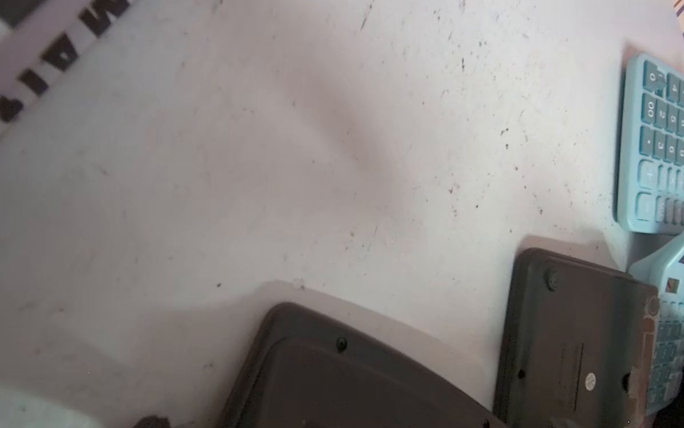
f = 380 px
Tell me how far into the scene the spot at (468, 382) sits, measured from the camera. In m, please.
Roughly 0.172 m.
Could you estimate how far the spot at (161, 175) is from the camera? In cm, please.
Estimated at 10.2 cm.
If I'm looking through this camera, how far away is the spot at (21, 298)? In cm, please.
It's 8.8 cm away.
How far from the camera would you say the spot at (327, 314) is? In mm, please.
The camera is 129 mm from the spot at (327, 314).
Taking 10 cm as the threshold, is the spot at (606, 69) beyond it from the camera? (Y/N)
Y.
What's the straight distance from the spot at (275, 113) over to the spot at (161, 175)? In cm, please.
It's about 3.6 cm.
